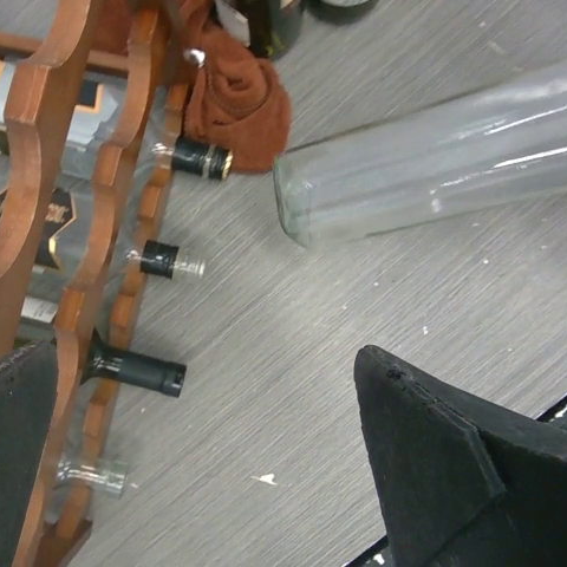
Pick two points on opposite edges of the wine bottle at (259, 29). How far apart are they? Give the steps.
Actual size ≈ 6.7 cm
Edge pixels: (225, 29), (300, 29)
Size in pixels = 300 - 225 = 75 px
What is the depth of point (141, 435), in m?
0.471
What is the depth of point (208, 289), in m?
0.469
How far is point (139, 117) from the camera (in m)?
0.347
